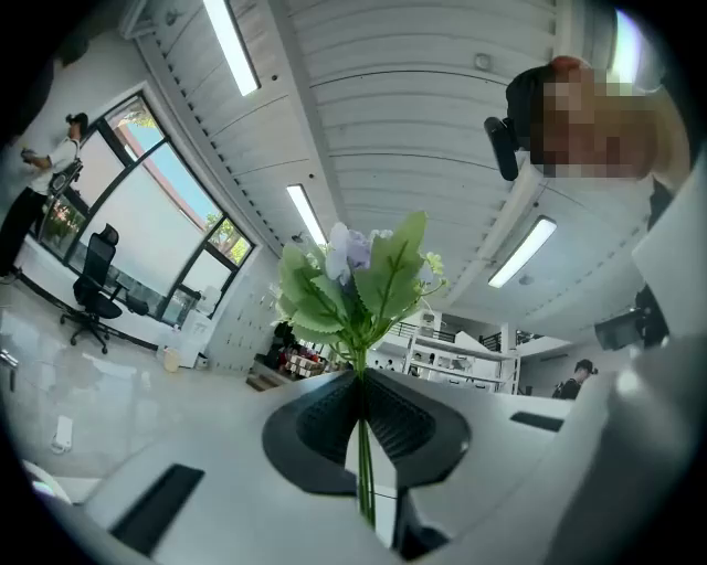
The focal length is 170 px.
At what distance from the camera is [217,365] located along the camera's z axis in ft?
7.091

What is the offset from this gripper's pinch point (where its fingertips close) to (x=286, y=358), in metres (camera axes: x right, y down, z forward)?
(-1.677, 1.714, 3.587)

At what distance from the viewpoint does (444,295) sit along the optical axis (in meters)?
3.112

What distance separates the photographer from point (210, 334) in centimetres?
235.1

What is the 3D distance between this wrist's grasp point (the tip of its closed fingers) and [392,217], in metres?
2.137

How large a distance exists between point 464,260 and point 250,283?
3573 millimetres

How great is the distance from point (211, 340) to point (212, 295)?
927mm

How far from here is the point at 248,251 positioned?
3.143 metres

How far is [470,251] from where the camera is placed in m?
1.946

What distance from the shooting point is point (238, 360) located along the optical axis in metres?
2.577

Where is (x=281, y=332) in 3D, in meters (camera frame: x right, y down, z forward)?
(-1.886, 1.200, 3.946)

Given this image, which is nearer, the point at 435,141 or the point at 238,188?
the point at 435,141

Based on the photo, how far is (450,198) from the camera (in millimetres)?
1460

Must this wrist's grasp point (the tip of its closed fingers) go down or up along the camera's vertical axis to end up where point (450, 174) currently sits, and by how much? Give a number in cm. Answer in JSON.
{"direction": "up", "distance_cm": 108.7}

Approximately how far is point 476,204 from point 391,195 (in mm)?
916

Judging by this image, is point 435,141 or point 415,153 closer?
point 435,141

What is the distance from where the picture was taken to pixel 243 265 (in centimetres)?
304.7

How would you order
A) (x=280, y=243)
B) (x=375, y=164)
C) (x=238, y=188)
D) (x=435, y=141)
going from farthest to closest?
(x=280, y=243)
(x=238, y=188)
(x=375, y=164)
(x=435, y=141)

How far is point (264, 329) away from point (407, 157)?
364.2 cm

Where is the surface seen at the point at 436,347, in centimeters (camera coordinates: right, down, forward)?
(138.9, 104.9, 257.8)

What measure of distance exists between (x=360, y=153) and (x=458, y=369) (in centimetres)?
326.7

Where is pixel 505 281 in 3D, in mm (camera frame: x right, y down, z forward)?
(1852, -47, 1644)

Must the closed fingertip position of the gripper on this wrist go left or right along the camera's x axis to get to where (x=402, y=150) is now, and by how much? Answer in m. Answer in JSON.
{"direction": "right", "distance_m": 0.418}

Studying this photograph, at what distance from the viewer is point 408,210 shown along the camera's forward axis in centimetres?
180.1

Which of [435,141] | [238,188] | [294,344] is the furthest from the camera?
[294,344]

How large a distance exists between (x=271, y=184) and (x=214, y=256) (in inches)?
66.44
